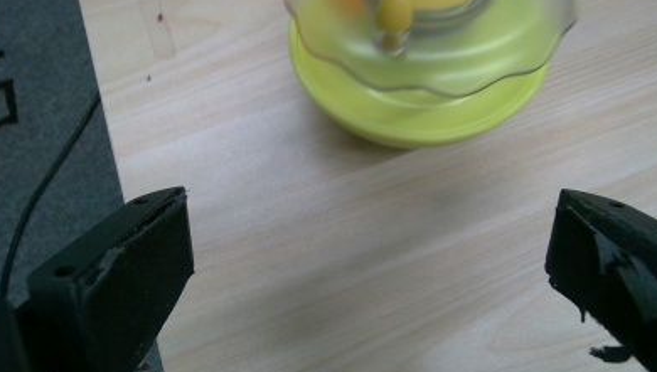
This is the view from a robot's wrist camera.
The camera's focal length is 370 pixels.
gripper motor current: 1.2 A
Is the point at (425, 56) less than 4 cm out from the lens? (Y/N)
N.

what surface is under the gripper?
Light wood-grain tabletop

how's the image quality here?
A bit soft, with some blur near the top

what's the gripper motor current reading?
1.2 A

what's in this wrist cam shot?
Two black gripper fingers are open over a pale wood-grain surface, with a yellow-green round base and a clear wavy-edged piece on it at the top of the frame.

